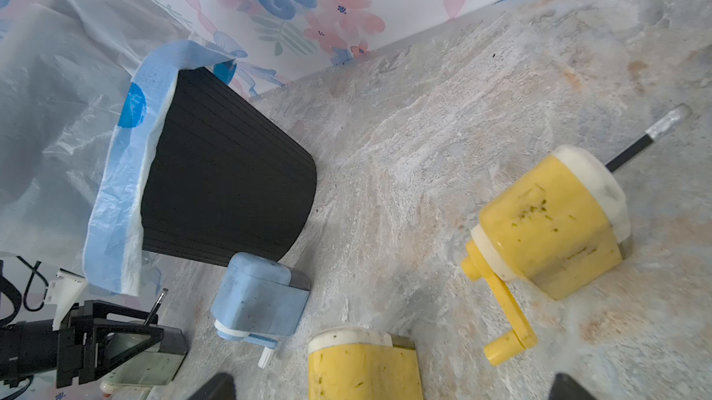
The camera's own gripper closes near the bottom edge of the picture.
Input: am i left of the yellow pencil sharpener at pixel (364,377)
(Y/N)
Output: N.
Input: So is the blue pencil sharpener at pixel (261,297) left of the fingers, or right of them?
Output: Left.
Input: How far forward along the approach axis does the yellow pencil sharpener at pixel (364,377) sit relative to the gripper's fingertips?
Output: 7.4 cm.
Input: Would the blue pencil sharpener at pixel (261,297) remain out ahead of the end effector after it moves 44 cm forward? (Y/N)
Output: N.
